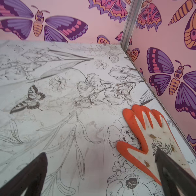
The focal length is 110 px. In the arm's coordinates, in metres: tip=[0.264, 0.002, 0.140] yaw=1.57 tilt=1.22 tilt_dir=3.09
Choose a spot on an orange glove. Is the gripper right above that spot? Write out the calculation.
Orange glove: pixel (156, 134)
Going straight down, the gripper lands at: (89, 183)
Error right in the image ≈ 0.145 m
Error up in the image ≈ 0.082 m
Image right, in the arm's axes = (cos(yaw), sin(yaw)) = (cos(1.57), sin(1.57)) = (0.001, 1.000)
Image up, in the arm's axes = (-sin(yaw), cos(yaw)) = (-1.000, 0.001)
Move = error right × image right + error up × image up = 0.145 × (0.001, 1.000) + 0.082 × (-1.000, 0.001) = (-0.082, 0.145) m
Goal = tip + move = (0.264, 0.002) + (-0.082, 0.145) = (0.182, 0.147) m
Length of the move = √((-0.082)² + 0.145²) = 0.167 m
Lined up (within 0.02 m)? 0.167 ≥ 0.02, so no
